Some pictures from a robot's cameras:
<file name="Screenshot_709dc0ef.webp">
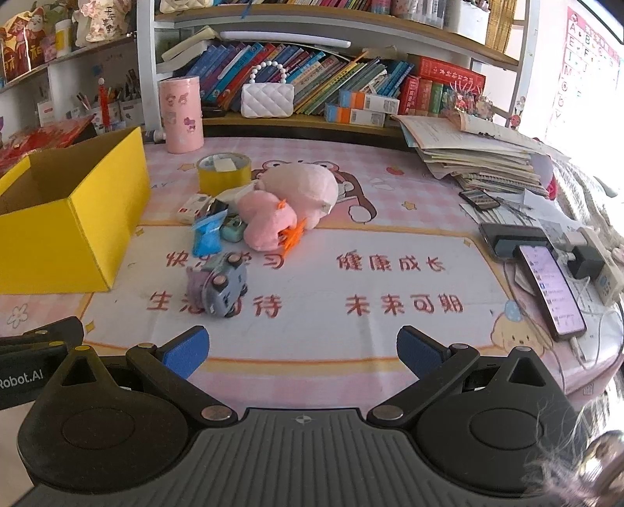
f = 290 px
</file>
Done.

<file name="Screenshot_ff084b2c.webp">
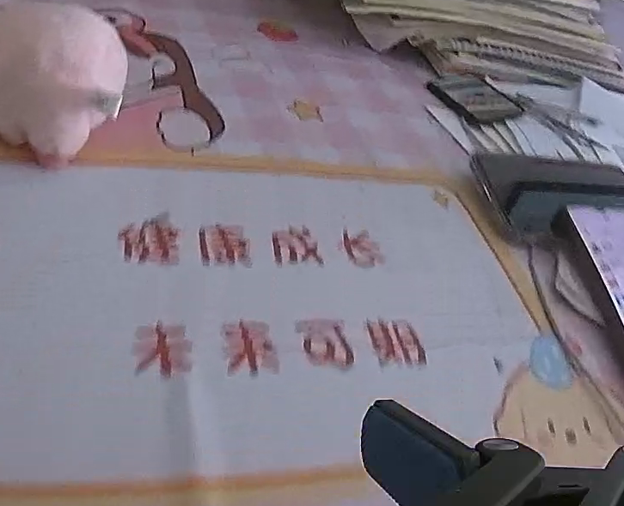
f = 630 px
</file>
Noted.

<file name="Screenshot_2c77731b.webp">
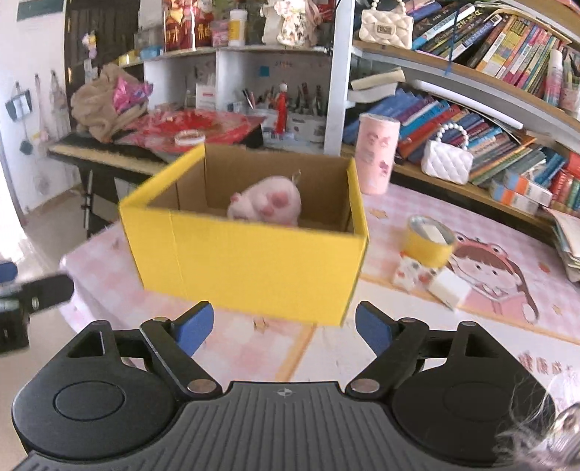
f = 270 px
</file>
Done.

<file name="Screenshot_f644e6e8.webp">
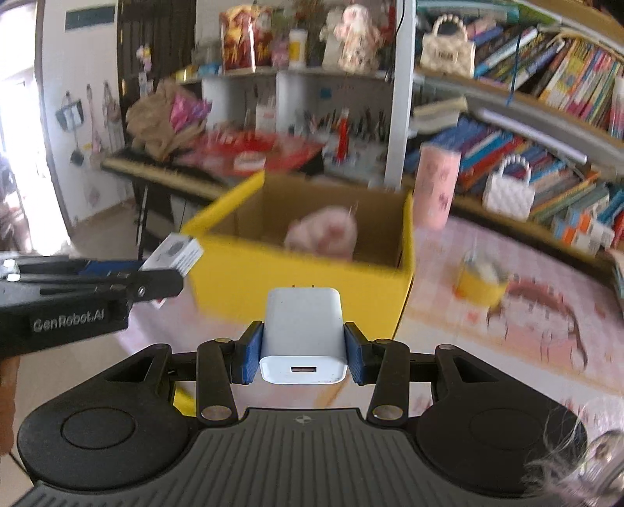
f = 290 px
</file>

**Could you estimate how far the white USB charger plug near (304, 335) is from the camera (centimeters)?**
Its depth is about 13.0 centimetres.

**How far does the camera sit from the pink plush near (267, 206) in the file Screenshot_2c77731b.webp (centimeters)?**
The camera is 37.8 centimetres from the pink plush near (267, 206) in the file Screenshot_2c77731b.webp.

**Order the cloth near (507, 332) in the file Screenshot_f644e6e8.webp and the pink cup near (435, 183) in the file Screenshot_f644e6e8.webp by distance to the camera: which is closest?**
The cloth sits closer.

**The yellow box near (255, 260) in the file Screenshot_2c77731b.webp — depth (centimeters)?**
Estimated at 24.8 centimetres.

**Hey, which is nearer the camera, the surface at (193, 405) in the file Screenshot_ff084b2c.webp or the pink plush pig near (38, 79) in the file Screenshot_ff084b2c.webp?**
The surface at (193, 405) in the file Screenshot_ff084b2c.webp is closest.

